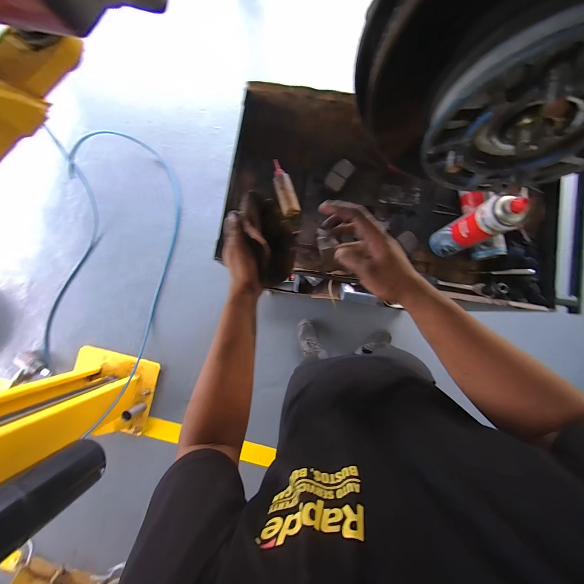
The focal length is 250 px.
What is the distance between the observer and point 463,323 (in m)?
0.305

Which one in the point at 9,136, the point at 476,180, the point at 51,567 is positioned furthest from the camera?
the point at 51,567

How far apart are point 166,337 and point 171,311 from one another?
0.155 metres

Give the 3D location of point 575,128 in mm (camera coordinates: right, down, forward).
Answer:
(214, -123, 185)

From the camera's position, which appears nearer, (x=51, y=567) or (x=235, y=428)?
(x=235, y=428)

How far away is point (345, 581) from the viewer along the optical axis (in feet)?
0.479

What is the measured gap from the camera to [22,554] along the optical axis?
1.281m

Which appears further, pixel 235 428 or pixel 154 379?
pixel 154 379

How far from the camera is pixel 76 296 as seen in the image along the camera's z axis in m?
1.385

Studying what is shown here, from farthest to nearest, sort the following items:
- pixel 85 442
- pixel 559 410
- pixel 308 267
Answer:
pixel 85 442, pixel 308 267, pixel 559 410

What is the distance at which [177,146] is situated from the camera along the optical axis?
140.4 cm

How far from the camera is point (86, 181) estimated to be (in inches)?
51.40

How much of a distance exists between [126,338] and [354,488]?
1.562 m

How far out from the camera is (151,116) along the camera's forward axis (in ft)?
4.583

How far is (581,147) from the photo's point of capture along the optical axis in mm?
195

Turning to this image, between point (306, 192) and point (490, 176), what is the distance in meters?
0.466

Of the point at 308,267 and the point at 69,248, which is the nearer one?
the point at 308,267

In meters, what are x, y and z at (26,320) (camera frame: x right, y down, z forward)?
(-1.459, 0.158, 1.350)

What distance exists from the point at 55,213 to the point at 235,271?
171.3cm

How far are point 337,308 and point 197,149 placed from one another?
1199 mm

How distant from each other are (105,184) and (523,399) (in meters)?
1.808

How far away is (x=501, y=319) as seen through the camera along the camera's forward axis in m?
1.554

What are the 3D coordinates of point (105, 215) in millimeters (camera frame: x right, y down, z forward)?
(-1028, -420, 1356)
